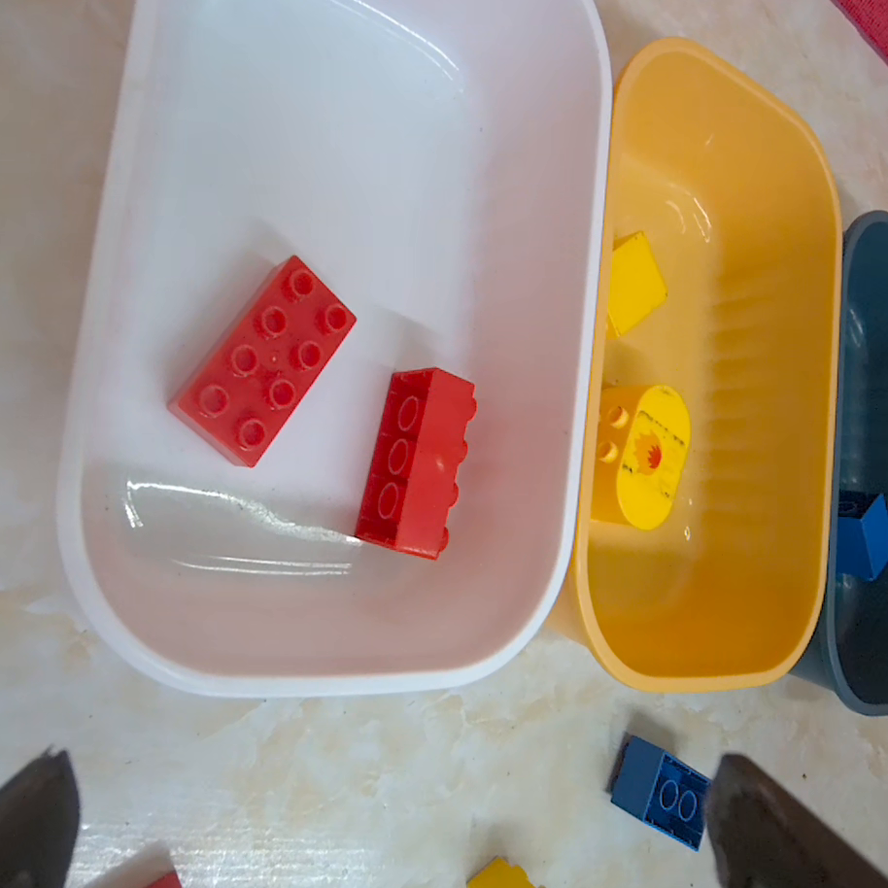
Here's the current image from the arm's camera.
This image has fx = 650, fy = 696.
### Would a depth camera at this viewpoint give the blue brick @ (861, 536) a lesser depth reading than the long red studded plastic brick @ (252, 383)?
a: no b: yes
a

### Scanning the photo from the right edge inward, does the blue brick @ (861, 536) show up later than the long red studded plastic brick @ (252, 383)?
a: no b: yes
a

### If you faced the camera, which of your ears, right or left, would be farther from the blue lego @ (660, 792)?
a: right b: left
a

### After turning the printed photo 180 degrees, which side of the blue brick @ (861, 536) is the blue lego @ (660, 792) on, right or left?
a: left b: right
b

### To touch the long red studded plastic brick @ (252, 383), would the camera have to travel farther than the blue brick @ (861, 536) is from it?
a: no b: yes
a

